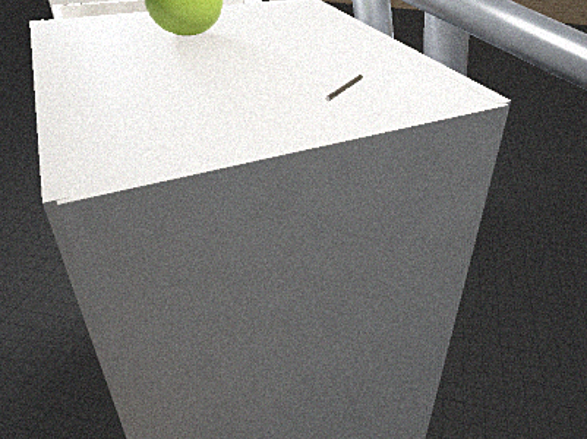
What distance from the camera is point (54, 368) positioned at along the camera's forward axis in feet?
2.672

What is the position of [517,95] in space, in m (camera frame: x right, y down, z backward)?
(0.776, -0.428, -1.641)

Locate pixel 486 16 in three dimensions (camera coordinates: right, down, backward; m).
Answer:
(0.237, -0.249, -0.578)

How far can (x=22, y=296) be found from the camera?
0.937 metres

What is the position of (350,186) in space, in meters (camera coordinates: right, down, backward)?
(0.037, -0.021, -0.311)

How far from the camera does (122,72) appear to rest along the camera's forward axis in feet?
1.226

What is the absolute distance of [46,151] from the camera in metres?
0.279

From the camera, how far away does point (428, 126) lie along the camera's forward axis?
0.310 metres

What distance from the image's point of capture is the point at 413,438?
0.573 meters

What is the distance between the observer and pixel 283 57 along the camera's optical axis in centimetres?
40.1

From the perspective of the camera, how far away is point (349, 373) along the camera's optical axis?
43.6 cm

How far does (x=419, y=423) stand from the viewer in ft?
1.831
